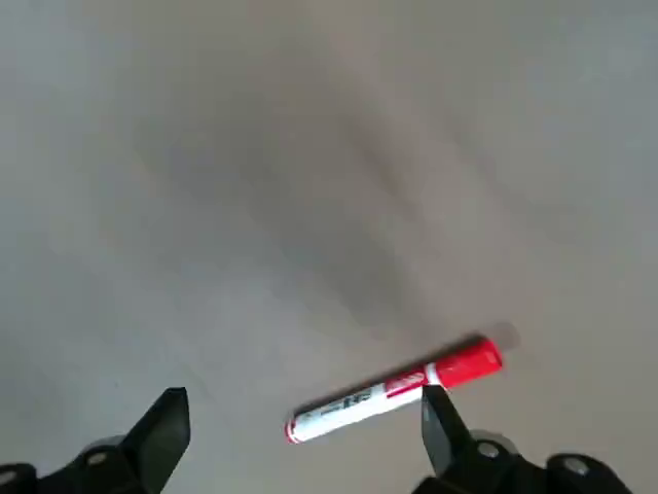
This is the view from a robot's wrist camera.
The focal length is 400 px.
Is the marker at [476, 360] to your left, gripper-wise? Yes or no?

No

Depth of the marker at [476, 360] from the viewer, in millimeters?

196

